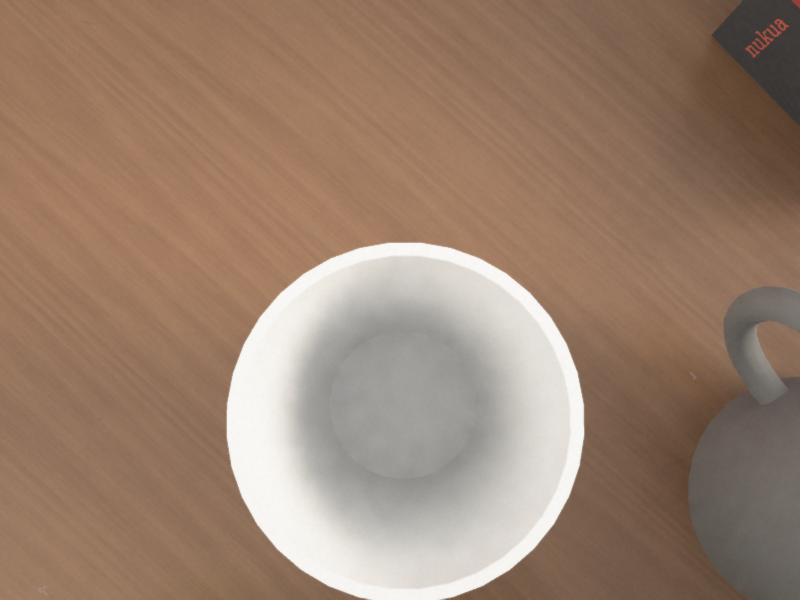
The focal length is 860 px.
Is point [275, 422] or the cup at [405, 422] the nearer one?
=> point [275, 422]
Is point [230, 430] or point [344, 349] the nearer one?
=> point [230, 430]
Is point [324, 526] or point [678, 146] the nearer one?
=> point [324, 526]
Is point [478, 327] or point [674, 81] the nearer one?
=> point [478, 327]
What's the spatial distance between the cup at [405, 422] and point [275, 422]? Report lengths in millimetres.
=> 81mm
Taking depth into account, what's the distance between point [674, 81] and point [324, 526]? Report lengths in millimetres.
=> 206mm
